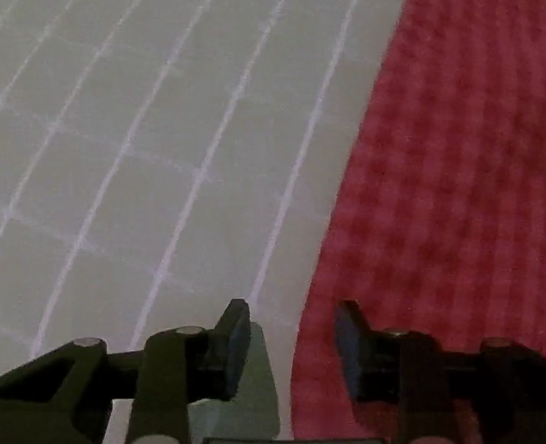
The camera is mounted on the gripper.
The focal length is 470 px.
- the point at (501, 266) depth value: 20 centimeters
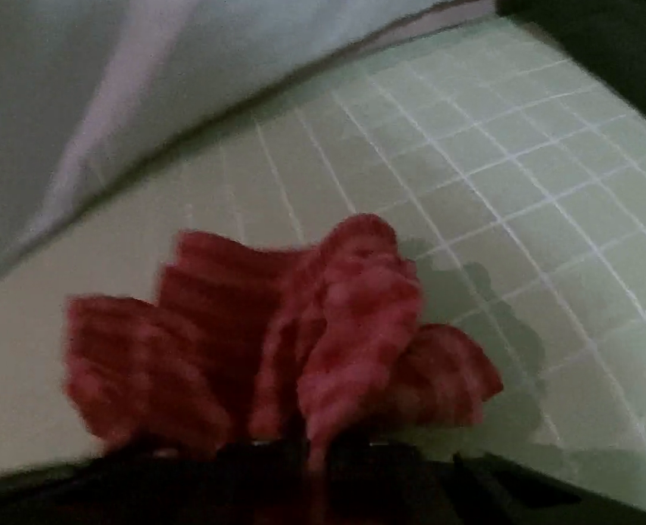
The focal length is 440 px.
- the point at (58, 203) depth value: 42 centimeters
